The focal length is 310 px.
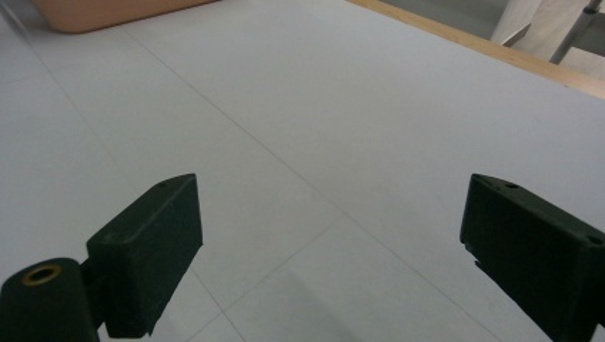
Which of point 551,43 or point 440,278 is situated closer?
point 440,278

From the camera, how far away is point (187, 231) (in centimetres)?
8.6

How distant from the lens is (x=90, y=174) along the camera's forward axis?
21.4 cm

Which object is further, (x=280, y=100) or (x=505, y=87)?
(x=505, y=87)

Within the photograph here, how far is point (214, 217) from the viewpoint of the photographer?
19.5cm

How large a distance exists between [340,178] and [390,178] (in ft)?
0.120

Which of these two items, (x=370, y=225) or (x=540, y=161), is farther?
(x=540, y=161)

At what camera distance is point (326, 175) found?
0.734 feet

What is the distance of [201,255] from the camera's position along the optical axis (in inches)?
6.95

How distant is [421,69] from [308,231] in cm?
24.2

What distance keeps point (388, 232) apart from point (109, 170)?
0.196 metres

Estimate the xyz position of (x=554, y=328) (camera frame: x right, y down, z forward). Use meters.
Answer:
(0.055, 0.035, 0.067)

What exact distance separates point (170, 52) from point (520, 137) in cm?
35.2

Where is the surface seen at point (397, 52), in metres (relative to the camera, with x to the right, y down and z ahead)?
(0.112, -0.139, 0.362)

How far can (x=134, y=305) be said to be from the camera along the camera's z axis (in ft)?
0.211

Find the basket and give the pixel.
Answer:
(107,10)

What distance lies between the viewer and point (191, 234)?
0.089 metres

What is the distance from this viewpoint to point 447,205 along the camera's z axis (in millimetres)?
210
